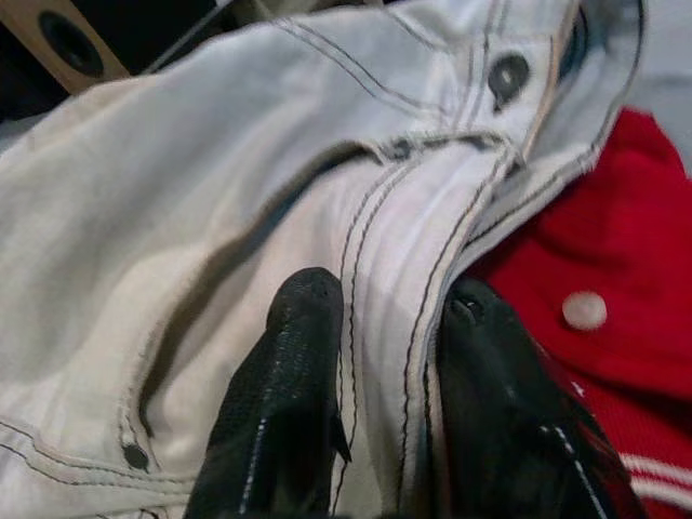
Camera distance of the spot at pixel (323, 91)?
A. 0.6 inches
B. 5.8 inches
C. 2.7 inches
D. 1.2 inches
B
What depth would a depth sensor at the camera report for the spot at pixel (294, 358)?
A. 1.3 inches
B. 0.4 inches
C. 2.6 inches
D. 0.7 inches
C
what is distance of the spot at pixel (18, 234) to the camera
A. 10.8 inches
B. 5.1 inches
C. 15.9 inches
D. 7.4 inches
B
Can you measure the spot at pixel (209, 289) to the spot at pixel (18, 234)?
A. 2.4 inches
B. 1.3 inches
A
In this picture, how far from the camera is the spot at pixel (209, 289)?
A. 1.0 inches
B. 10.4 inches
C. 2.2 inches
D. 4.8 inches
D
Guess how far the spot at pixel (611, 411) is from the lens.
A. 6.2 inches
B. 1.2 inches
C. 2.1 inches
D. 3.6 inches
D
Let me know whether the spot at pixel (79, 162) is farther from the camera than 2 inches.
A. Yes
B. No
A
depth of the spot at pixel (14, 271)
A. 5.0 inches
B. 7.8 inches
A
